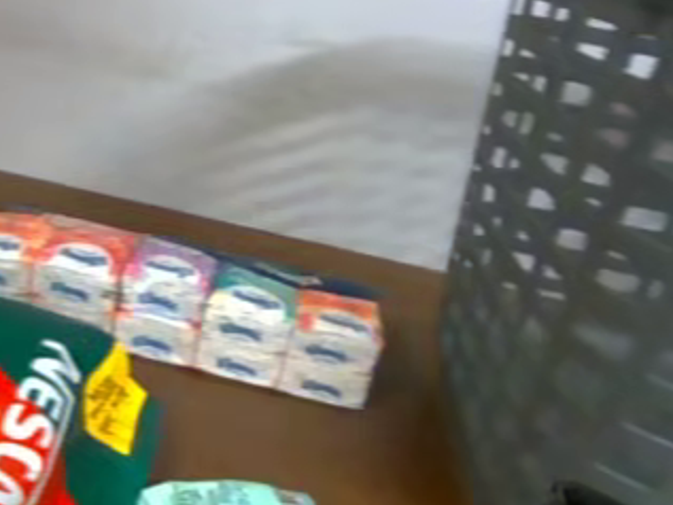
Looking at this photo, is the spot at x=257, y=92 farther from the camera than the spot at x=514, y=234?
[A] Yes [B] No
[A]
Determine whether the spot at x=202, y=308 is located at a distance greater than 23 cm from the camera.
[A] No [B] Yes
[B]
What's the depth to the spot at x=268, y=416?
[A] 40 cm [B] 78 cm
[A]
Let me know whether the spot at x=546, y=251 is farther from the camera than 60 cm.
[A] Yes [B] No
[B]
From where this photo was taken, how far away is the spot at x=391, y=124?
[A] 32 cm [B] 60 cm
[B]
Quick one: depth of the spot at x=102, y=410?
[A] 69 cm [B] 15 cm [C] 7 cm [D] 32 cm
[D]
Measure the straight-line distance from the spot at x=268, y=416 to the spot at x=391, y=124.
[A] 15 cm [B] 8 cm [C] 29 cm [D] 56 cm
[C]
